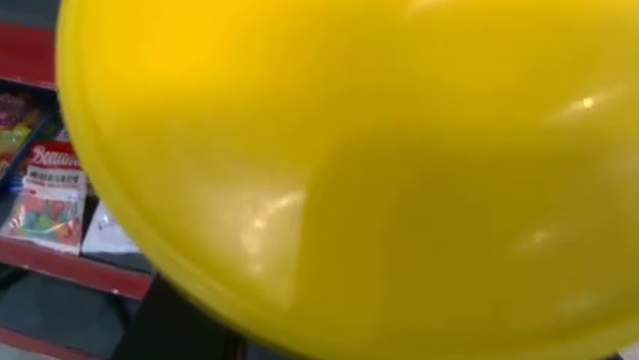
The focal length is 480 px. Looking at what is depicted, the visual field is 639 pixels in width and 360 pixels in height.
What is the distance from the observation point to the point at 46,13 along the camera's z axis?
31.9cm

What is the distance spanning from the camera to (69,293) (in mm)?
1038

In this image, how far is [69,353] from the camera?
98.7 centimetres

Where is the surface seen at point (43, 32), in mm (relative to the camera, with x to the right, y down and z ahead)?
(-188, -100, 313)

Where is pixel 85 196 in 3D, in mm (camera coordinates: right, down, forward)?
(-348, 25, 694)

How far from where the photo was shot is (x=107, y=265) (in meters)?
0.666

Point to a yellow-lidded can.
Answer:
(421, 122)

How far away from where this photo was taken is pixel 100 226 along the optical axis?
0.679 m

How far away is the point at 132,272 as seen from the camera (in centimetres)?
66.1

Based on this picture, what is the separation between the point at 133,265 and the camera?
664 millimetres

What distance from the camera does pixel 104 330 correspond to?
3.273 feet
